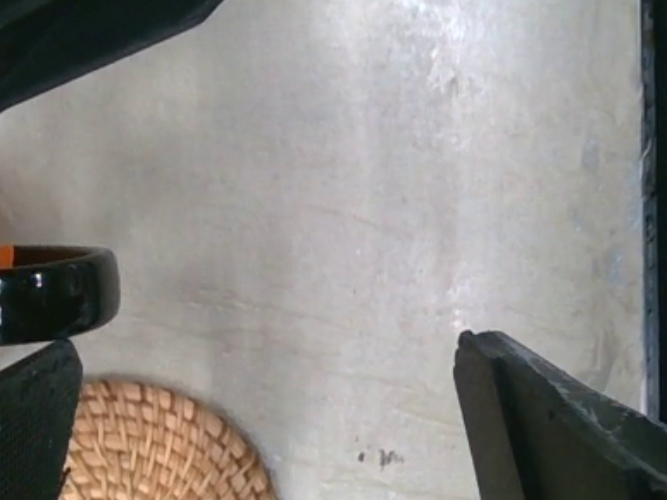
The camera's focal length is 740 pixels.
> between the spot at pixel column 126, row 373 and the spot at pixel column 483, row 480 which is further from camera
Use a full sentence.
Seen from the camera, of the spot at pixel column 126, row 373 and the spot at pixel column 483, row 480 the further one is the spot at pixel column 126, row 373.
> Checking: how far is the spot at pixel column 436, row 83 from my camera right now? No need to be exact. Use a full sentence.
The range from the camera to the spot at pixel column 436, row 83 is 0.22 m.
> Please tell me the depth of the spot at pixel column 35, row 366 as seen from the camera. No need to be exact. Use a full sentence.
The distance from the camera to the spot at pixel column 35, row 366 comes out to 0.12 m.
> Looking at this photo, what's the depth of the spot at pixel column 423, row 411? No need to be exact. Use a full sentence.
In this image, the depth of the spot at pixel column 423, row 411 is roughly 0.23 m.
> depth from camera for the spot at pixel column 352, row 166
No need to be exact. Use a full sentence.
Seen from the camera, the spot at pixel column 352, row 166 lies at a depth of 0.22 m.
